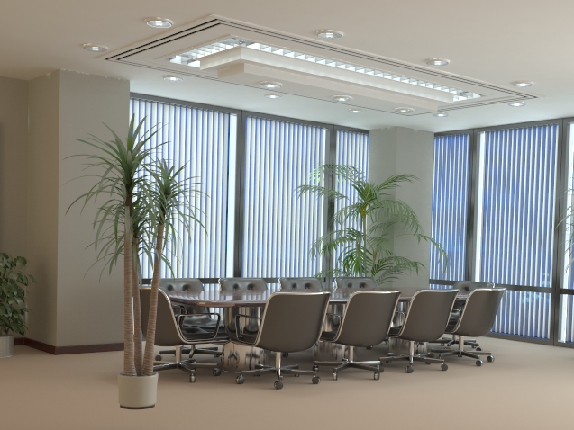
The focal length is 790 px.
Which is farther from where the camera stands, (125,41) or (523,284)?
(523,284)

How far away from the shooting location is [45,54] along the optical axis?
808 cm

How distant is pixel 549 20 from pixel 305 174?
234 inches

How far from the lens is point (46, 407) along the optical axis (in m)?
5.91

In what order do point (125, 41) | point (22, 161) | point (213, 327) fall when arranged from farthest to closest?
point (22, 161), point (213, 327), point (125, 41)

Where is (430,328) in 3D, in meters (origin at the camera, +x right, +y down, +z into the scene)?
(1.45, 1.15, 7.90)

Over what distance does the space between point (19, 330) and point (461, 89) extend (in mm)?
5399

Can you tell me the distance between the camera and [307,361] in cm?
851

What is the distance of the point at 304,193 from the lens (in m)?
11.6

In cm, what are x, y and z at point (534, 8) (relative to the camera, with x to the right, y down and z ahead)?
(181, -151, 584)

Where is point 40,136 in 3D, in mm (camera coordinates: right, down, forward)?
(-2726, -859, 9133)

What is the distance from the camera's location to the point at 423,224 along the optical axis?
12055 millimetres

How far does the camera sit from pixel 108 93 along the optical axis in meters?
9.04

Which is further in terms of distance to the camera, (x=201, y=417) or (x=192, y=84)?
(x=192, y=84)

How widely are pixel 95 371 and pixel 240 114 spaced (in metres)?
4.48

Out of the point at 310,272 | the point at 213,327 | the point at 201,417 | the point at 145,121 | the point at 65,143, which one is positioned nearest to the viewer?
the point at 201,417

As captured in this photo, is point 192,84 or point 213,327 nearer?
point 213,327

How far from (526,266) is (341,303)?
4277 millimetres

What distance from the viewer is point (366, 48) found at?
7.24 metres

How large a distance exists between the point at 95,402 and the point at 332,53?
3723mm

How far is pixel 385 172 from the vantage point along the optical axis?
1189 centimetres

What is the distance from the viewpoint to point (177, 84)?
929 centimetres

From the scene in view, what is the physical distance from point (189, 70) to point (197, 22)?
1912mm
